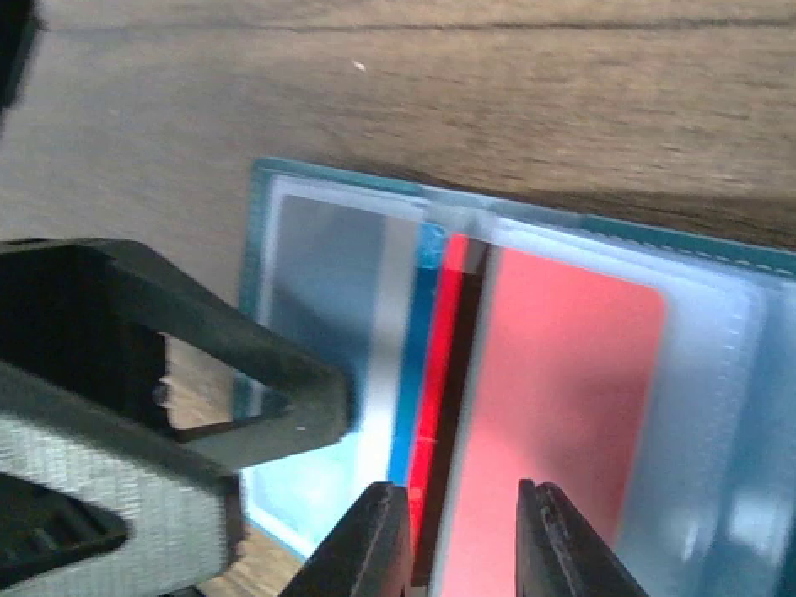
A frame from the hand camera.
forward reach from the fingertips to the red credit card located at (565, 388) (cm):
2.0
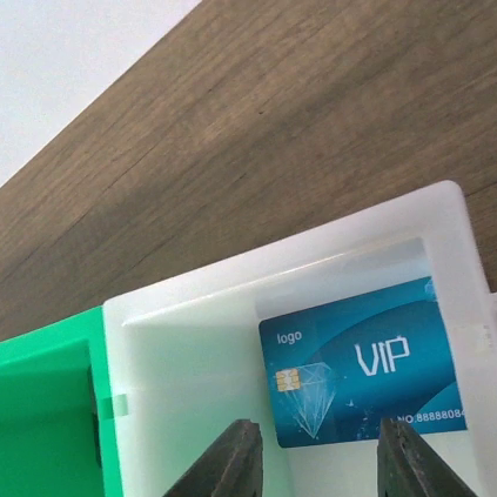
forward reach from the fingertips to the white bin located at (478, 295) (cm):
1.5
